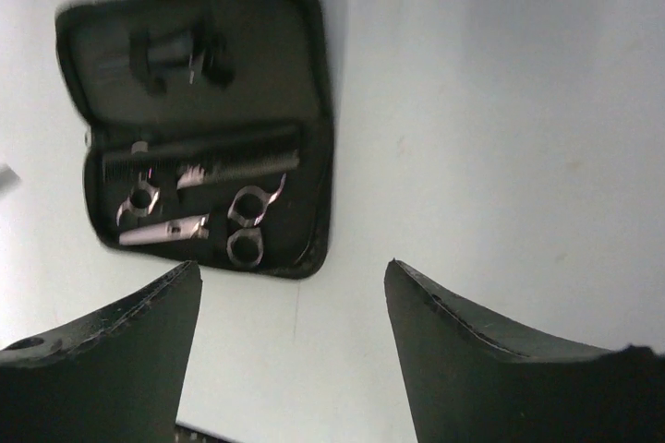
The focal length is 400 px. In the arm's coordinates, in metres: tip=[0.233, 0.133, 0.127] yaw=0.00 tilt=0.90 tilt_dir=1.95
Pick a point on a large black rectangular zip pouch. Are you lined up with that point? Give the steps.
Large black rectangular zip pouch: pixel (197, 74)
Spot straight below the gripper: (370, 238)
Gap right in the picture ≈ -0.102 m
Gap up in the picture ≈ 0.105 m
Picture right, in the arm's axes = (cos(yaw), sin(yaw)) = (cos(0.00), sin(0.00)) = (1.000, 0.000)
Picture up, in the arm's axes = (-sin(yaw), cos(yaw)) = (0.000, 1.000)
Move = gap right × picture right + gap up × picture up = -0.102 × (1.000, 0.000) + 0.105 × (0.000, 1.000) = (-0.102, 0.105) m
Goal = tip + move = (0.233, 0.133) + (-0.102, 0.105) = (0.131, 0.238) m
Distance to move = √((-0.102)² + 0.105²) = 0.146 m
Lined up (within 0.02 m)? 0.146 ≥ 0.02, so no
